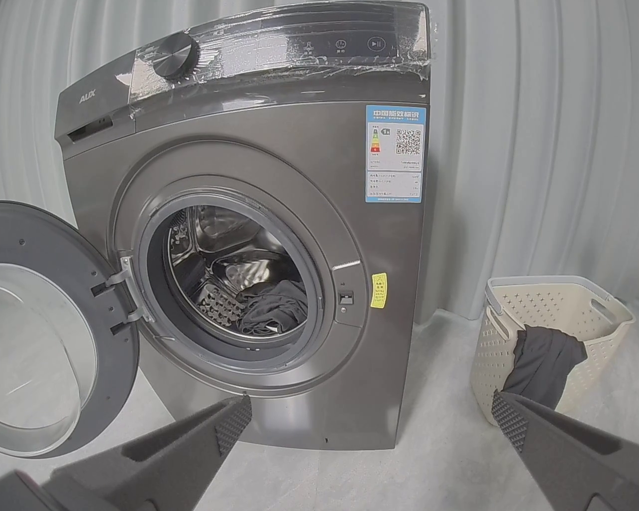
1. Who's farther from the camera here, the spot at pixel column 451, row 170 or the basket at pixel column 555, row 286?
The spot at pixel column 451, row 170 is deeper.
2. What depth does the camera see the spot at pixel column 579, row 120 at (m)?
It's 0.575 meters away.
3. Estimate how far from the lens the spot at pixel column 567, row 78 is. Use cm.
About 55.0 centimeters from the camera.
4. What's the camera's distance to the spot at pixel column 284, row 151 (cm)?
That's 29.0 centimeters.
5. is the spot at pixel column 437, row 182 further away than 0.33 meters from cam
Yes.
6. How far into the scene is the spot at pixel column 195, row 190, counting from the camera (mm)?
The depth is 334 millimeters.
